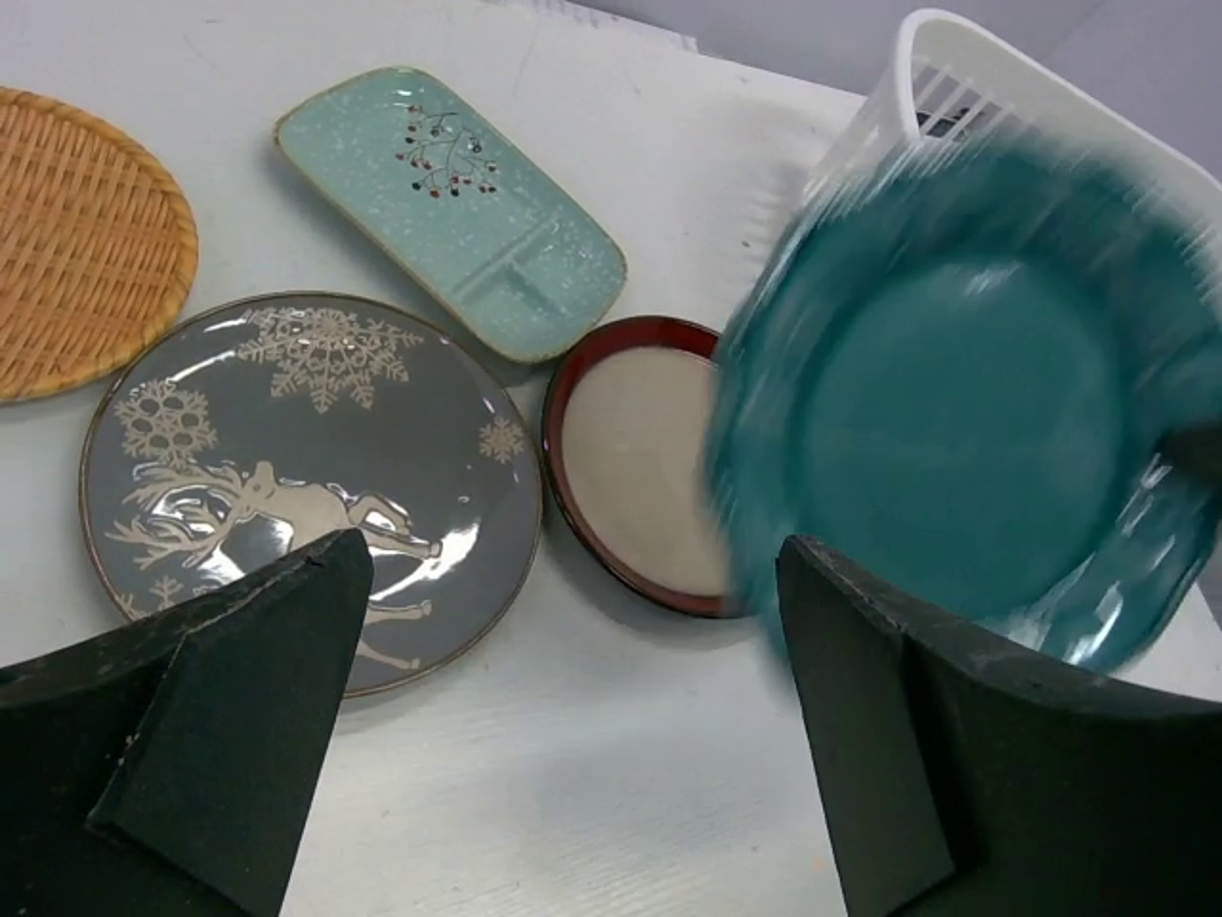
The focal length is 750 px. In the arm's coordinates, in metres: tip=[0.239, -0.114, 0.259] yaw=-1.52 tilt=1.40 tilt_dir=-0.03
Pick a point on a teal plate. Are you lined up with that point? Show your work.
Teal plate: at (388, 144)
Spot straight below the gripper: (361, 731)
Error right in the image ≈ -0.043 m (measured parallel to the ground, though from here the point appears right of the landing spot)
Error up in the image ≈ 0.350 m
Image right, in the arm's axes = (cos(yaw), sin(yaw)) = (cos(-1.52), sin(-1.52)) = (0.051, -0.999)
Image up, in the arm's axes = (-sin(yaw), cos(yaw)) = (0.999, 0.051)
Move = error right × image right + error up × image up = -0.043 × (0.051, -0.999) + 0.350 × (0.999, 0.051) = (0.347, 0.061) m
Goal = tip + move = (0.239, -0.114) + (0.347, 0.061) = (0.586, -0.053) m
Length of the move = √(0.347² + 0.061²) = 0.352 m
Lined up (within 0.02 m)? 0.352 ≥ 0.02, so no
